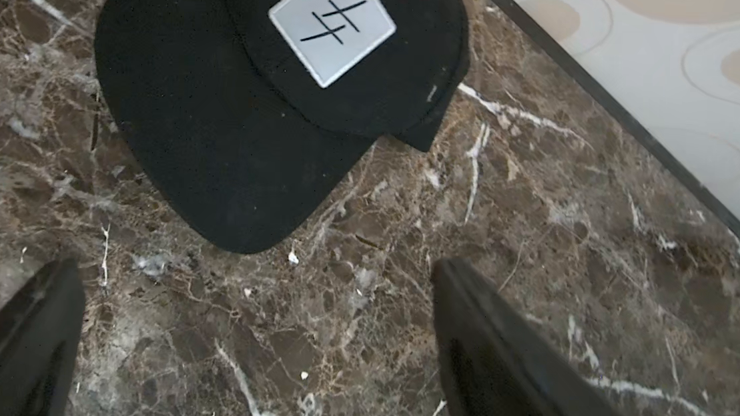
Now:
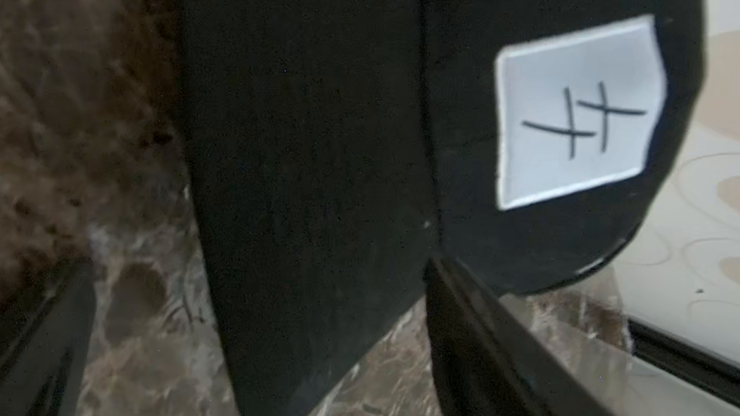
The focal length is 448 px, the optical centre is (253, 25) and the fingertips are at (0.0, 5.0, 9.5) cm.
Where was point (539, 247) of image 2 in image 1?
[376, 96]
